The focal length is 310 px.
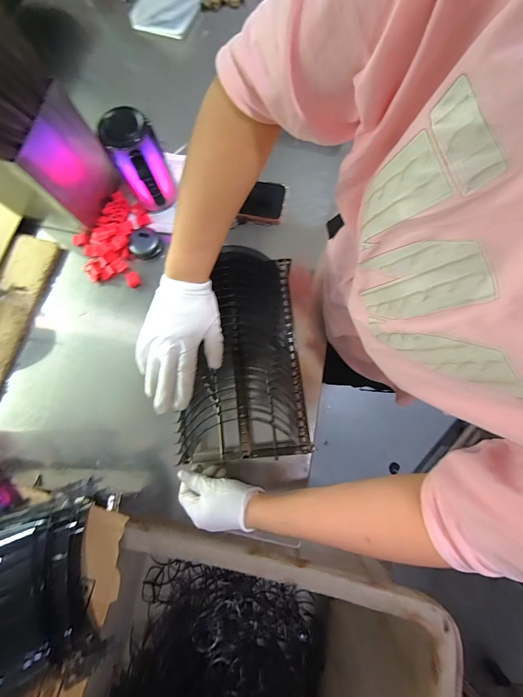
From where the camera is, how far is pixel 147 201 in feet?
1.83

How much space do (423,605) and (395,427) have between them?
779 mm

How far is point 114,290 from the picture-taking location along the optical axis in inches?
22.55

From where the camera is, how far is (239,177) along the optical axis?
30.0cm

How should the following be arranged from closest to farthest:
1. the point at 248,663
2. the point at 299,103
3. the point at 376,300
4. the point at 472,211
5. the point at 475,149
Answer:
the point at 475,149 < the point at 472,211 < the point at 299,103 < the point at 376,300 < the point at 248,663

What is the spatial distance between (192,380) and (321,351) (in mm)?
374

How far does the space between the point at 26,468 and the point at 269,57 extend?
69.7cm

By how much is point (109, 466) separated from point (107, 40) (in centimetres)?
107.5

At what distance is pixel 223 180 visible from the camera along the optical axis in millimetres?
300

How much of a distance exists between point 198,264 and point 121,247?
0.901 ft

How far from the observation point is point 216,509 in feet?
1.44

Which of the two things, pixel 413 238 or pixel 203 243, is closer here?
pixel 413 238

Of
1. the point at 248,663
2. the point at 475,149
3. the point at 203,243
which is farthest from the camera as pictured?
the point at 248,663

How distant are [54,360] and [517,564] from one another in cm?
65.3

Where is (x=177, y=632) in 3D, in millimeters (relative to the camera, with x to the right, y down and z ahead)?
(-277, 893, 1118)

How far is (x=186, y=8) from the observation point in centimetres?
62.4

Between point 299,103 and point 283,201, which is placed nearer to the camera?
point 299,103

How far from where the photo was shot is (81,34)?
704mm

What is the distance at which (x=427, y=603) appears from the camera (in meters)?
0.60

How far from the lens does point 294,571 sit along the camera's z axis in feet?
1.98

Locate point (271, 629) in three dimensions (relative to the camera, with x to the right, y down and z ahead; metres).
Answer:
(0.025, 0.852, 1.086)

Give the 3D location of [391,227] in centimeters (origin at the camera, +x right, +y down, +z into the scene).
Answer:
(10.7, -10.5, 24.9)

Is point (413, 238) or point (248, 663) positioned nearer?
point (413, 238)
